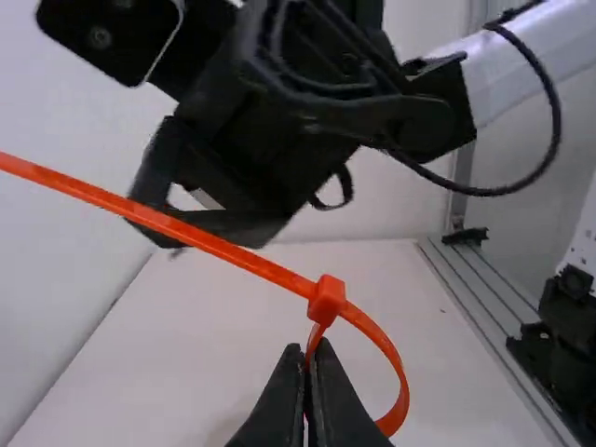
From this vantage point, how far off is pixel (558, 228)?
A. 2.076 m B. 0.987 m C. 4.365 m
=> B.
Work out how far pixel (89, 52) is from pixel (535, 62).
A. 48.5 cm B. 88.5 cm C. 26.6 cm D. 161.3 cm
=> C.
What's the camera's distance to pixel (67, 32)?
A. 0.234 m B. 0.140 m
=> B.
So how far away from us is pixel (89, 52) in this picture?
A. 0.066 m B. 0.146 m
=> B.
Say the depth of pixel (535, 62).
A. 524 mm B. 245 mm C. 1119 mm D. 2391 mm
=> B.
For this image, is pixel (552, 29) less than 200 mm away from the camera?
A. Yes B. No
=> B.
